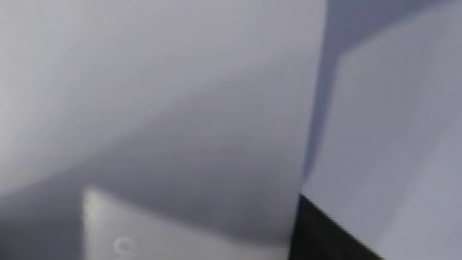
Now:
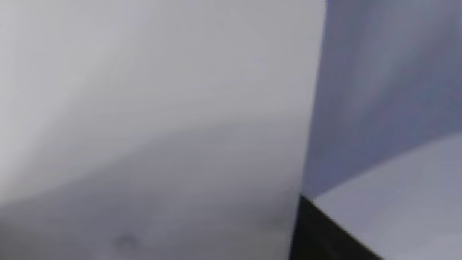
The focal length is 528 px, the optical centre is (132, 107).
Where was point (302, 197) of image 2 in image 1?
on the gripper
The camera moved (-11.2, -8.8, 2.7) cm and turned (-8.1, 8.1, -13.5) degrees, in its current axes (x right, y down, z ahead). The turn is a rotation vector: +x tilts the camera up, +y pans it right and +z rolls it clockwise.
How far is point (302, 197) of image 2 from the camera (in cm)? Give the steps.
Match in image 1: it moves with the camera, so can't triangulate
Depth by eye ≈ 10.7 cm
